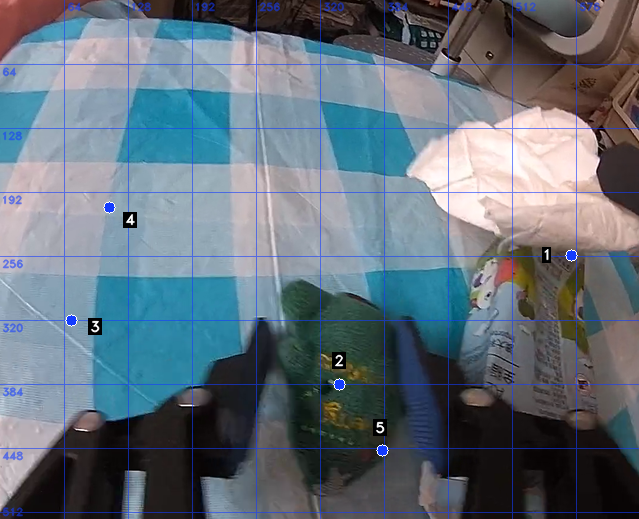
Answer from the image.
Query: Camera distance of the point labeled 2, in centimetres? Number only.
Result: 10.1
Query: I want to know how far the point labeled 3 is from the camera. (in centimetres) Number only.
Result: 10.7
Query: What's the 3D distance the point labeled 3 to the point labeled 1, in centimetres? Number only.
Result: 21.2
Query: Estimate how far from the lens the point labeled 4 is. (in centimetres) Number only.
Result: 13.2
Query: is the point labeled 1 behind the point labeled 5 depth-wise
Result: yes
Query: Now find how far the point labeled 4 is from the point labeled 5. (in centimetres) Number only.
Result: 13.6
